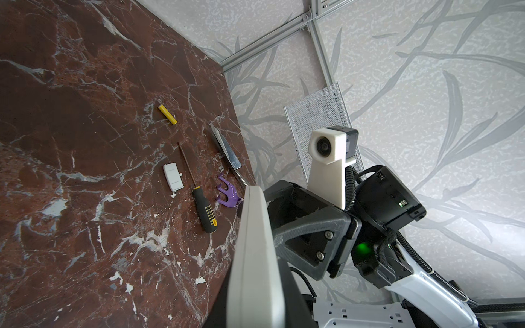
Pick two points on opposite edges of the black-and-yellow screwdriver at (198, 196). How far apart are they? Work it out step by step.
Real span ≈ 19.1 cm
Edges: (178, 142), (212, 232)
Apparent span = sqrt((212 - 178)^2 + (232 - 142)^2) = 96 px
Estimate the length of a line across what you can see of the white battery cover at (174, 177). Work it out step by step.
Real span ≈ 5.1 cm
Edges: (169, 163), (178, 189)
Apparent span = sqrt((178 - 169)^2 + (189 - 163)^2) = 28 px
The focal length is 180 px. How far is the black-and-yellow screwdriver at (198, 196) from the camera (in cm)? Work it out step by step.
Depth = focal length * real span / apparent span = 180 * 19.1 / 96 = 35.8 cm
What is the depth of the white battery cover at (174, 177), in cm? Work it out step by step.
Depth = focal length * real span / apparent span = 180 * 5.1 / 28 = 32.8 cm
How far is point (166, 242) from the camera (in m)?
0.305
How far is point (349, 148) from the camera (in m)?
0.193
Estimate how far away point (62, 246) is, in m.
0.193
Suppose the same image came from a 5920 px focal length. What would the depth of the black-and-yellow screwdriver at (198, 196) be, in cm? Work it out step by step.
Depth = focal length * real span / apparent span = 5920 * 19.1 / 96 = 1177.8 cm
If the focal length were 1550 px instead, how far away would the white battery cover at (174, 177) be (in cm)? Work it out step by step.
Depth = focal length * real span / apparent span = 1550 * 5.1 / 28 = 282.3 cm
